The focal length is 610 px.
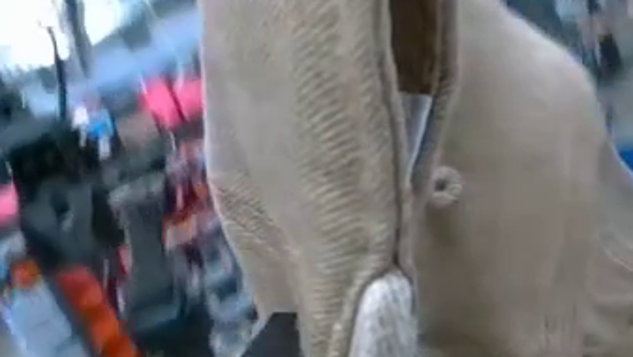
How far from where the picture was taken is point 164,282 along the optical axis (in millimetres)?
646

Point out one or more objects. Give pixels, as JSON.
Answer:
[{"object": "soft tan cloth cap", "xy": [404, 128]}]

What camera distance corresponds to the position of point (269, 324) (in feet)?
0.311

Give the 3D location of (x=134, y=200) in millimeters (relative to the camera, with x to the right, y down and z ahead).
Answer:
(-157, 19, 510)

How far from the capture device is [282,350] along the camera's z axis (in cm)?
8.3

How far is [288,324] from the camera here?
0.094 m

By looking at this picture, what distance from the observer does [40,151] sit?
1.495 feet

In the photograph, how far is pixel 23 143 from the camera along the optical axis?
446 millimetres

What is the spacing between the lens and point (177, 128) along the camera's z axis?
2467mm

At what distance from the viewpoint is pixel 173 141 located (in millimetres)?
2468
